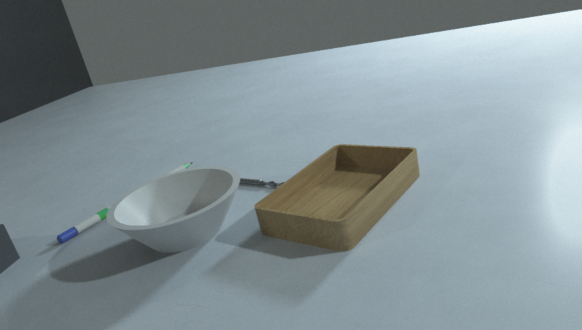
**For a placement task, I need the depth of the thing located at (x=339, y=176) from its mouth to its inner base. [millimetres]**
17 mm.

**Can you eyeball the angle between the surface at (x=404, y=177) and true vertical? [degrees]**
0 degrees.

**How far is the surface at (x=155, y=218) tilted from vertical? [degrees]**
35 degrees.

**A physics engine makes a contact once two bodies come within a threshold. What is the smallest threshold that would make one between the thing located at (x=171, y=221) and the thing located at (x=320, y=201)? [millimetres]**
16 mm.

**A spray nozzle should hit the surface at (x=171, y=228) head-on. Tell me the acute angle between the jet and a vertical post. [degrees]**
58 degrees.

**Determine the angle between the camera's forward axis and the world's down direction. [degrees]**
69 degrees.

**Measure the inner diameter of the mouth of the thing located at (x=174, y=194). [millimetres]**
81 mm.

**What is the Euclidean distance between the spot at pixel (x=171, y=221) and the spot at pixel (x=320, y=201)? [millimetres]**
102 mm.

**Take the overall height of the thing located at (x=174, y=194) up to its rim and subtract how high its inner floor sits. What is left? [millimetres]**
25 mm.

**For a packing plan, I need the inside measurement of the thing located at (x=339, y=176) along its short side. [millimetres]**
64 mm.

